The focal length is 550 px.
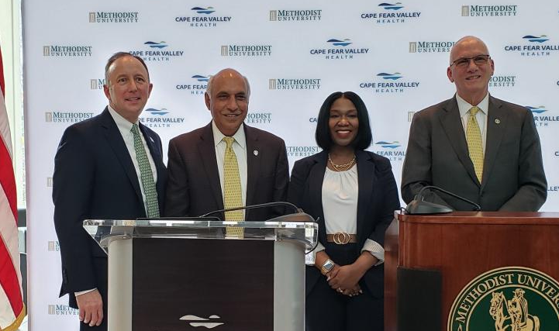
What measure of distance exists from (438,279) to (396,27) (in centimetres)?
234

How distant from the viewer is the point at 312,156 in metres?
2.41

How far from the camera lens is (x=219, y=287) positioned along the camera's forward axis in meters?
1.13

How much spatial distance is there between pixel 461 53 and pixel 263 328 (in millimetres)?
1518

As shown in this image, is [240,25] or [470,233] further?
[240,25]

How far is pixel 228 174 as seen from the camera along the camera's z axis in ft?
7.68

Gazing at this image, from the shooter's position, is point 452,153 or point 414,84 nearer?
point 452,153

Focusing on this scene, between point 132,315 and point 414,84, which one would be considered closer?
point 132,315

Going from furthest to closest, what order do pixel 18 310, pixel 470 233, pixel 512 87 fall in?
pixel 512 87
pixel 18 310
pixel 470 233

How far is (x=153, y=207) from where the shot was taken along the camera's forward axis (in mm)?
2319

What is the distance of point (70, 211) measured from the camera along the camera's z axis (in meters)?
2.21

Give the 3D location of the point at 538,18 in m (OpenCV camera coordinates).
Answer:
(1.45, -0.83, 3.10)

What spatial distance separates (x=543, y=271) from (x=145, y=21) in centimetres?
283

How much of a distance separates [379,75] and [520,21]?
2.75ft

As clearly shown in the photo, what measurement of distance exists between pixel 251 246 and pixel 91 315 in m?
1.31

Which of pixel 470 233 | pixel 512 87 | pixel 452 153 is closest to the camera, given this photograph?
pixel 470 233

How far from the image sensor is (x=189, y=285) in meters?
1.13

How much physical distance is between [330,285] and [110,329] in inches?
46.2

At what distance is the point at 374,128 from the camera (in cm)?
326

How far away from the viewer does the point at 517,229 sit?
1.12m

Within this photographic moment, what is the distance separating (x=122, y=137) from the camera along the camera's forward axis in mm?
2372

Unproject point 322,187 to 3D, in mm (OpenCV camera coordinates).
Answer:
(181, 91, 2302)

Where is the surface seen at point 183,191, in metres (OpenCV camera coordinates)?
(-0.40, 0.11, 2.31)
